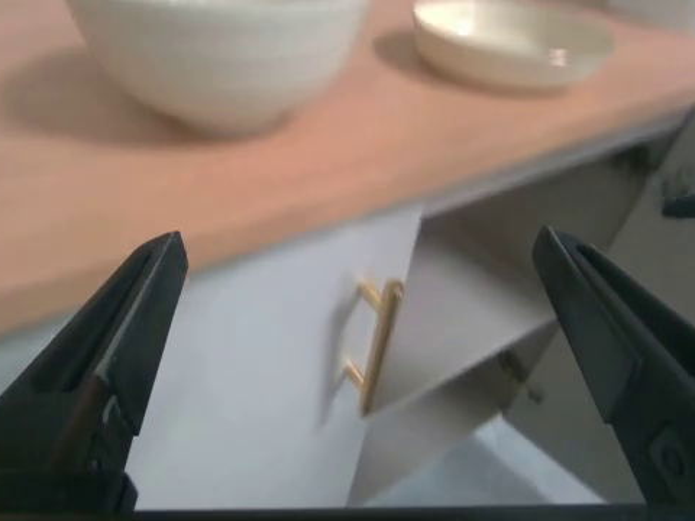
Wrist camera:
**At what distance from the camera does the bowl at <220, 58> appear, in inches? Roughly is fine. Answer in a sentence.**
The depth of the bowl at <220, 58> is 7 in.

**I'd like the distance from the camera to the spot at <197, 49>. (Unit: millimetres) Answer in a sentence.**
The distance between the lens and the spot at <197, 49> is 174 mm.

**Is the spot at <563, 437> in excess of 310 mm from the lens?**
yes

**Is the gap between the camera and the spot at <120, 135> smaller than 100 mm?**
no

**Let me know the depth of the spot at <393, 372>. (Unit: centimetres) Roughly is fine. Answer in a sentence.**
Along the camera's viewing axis, the spot at <393, 372> is 55 cm out.

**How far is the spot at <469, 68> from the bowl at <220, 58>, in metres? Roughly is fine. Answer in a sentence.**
The 3D distance between the spot at <469, 68> and the bowl at <220, 58> comes to 0.17 m.

